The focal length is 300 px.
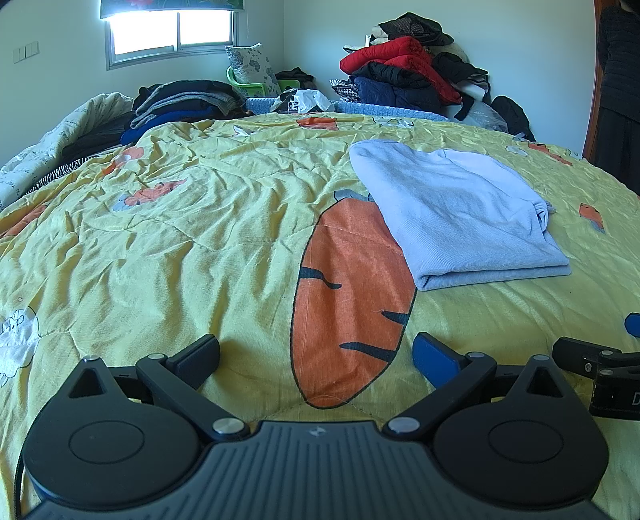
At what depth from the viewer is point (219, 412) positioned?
63 millimetres

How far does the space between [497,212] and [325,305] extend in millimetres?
175

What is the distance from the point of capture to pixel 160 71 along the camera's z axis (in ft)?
5.059

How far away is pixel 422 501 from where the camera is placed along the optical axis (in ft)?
0.118

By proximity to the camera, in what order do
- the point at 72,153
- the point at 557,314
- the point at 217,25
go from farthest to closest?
1. the point at 217,25
2. the point at 72,153
3. the point at 557,314

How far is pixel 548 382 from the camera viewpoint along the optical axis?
0.066 metres

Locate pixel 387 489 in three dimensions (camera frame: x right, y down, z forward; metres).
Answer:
(0.012, 0.038, 0.040)

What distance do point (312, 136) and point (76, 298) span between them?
422 millimetres

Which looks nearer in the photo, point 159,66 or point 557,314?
point 557,314

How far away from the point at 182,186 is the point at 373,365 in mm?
291

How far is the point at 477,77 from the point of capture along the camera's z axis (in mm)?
1387

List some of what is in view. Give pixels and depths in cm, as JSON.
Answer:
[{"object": "bed", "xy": [168, 239], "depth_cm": 22.3}, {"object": "light-blue garment", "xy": [459, 216], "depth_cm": 21.6}]

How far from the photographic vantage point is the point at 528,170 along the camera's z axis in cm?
40.4

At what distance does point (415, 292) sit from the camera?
178 mm

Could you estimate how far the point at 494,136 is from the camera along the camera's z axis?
0.608 metres

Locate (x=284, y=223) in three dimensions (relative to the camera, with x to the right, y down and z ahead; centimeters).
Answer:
(-2.7, -3.4, 24.2)

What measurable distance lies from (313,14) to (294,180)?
267.1 centimetres

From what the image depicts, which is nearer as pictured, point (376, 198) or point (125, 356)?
point (125, 356)
